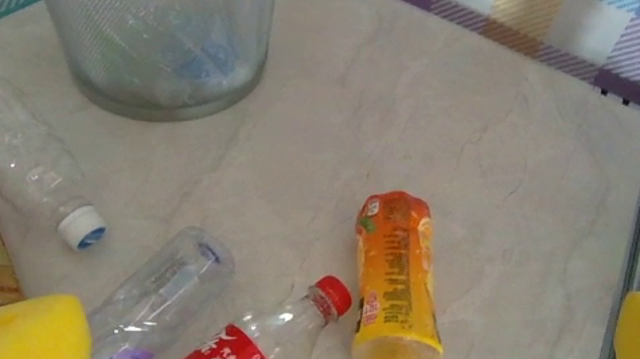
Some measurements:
Q: If something is placed just right of the white cap at (x=81, y=229) in the picture, is it on the side of the white cap at (x=81, y=229) that faces the orange juice bottle at (x=398, y=343)?
A: yes
Q: If a wipe transition reveals the image starting from the left edge, is the gripper revealed after or before the white cap at (x=81, y=229)?
A: after
Q: Scanning the photo bottom row first and moving up, which gets encountered later, the orange juice bottle at (x=398, y=343) or the white cap at (x=81, y=229)?
A: the white cap
